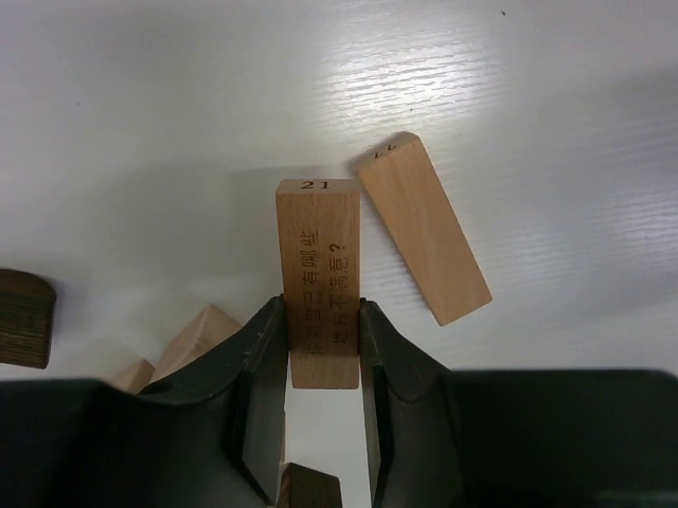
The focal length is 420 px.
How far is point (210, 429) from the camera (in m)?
0.056
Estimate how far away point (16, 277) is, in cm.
15.0
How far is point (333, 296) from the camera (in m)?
0.133
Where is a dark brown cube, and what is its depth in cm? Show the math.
Position in the image: (27, 295)
Opposite edges: (28, 273), (28, 365)
Size in the image = 365 − 273 = 92 px
Real size ≈ 3.4 cm
Distance = focal length × real size / size in the image = 420 × 3.4 / 92 = 15.5 cm
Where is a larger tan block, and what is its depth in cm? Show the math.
Position in the image: (398, 177)
Opposite edges: (396, 244), (453, 213)
Size in the image = √((453 − 396)² + (244 − 213)²) = 65 px
Real size ≈ 2.4 cm
Distance = focal length × real size / size in the image = 420 × 2.4 / 65 = 15.5 cm
